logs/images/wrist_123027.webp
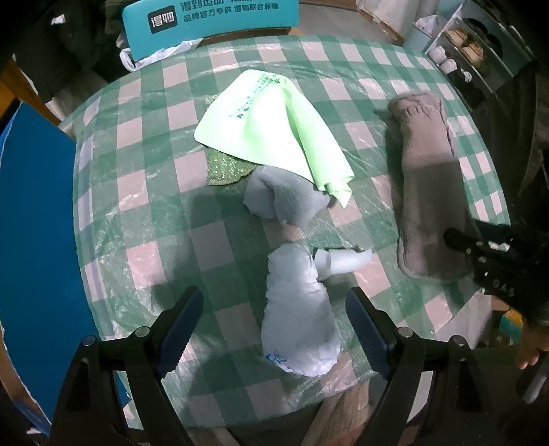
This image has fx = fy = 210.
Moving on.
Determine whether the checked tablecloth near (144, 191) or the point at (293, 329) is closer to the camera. The closer one is the point at (293, 329).
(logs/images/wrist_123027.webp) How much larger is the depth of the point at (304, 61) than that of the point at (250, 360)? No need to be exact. The point at (304, 61) is farther by 5 centimeters.
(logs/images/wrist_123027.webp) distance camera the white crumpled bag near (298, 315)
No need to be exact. Roughly 12 centimeters from the viewpoint.
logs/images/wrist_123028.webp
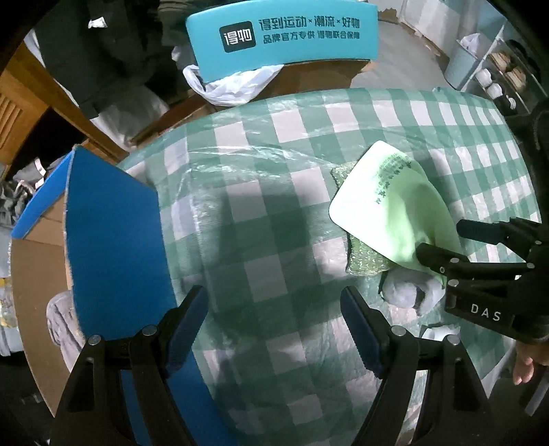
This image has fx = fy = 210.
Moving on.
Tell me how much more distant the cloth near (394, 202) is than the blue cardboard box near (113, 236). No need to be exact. 5 centimeters.
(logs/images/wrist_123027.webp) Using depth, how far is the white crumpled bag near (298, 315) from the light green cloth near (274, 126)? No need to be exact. About 14 centimeters, straight-line.
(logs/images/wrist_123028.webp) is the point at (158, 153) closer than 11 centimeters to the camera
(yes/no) no
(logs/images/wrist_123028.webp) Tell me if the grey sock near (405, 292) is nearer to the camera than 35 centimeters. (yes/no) yes
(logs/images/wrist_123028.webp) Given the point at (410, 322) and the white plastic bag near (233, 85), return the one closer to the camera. Going with the point at (410, 322).
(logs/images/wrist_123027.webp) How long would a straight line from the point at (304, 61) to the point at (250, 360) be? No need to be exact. They're about 33 centimeters apart.
